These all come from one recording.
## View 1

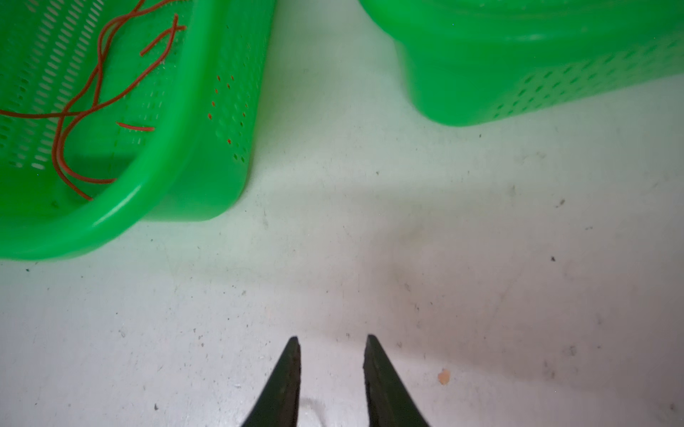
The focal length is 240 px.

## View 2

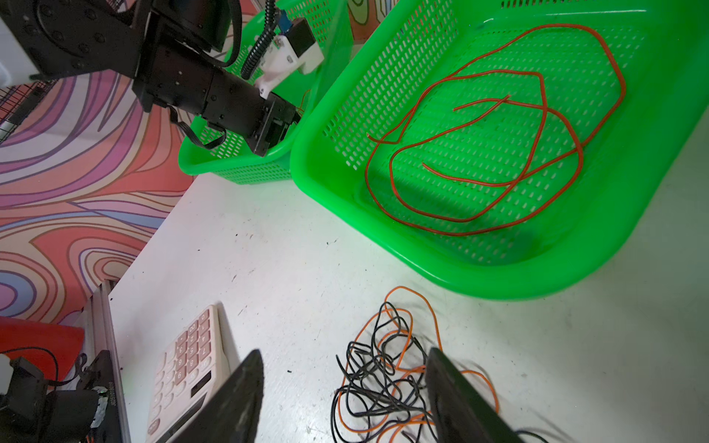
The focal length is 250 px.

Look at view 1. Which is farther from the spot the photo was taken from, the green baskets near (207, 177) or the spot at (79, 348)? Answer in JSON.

{"estimate": "spot at (79, 348)"}

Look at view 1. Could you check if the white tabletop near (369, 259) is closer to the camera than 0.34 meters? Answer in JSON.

{"estimate": true}

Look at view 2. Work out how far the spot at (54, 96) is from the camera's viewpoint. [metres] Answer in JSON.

{"estimate_m": 0.450}

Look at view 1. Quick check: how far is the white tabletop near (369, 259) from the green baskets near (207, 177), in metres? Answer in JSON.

{"estimate_m": 0.110}

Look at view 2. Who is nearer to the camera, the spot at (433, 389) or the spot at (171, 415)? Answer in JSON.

{"estimate": "spot at (433, 389)"}

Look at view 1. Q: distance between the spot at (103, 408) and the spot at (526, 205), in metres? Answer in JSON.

{"estimate_m": 0.314}

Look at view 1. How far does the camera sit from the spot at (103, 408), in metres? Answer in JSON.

{"estimate_m": 0.172}

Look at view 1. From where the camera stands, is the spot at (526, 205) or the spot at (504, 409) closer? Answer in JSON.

{"estimate": "spot at (504, 409)"}

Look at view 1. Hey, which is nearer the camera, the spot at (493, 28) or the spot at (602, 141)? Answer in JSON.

{"estimate": "spot at (493, 28)"}

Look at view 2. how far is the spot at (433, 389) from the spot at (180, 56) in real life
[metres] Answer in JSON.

{"estimate_m": 0.326}

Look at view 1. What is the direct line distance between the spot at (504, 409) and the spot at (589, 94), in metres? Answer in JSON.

{"estimate_m": 0.180}

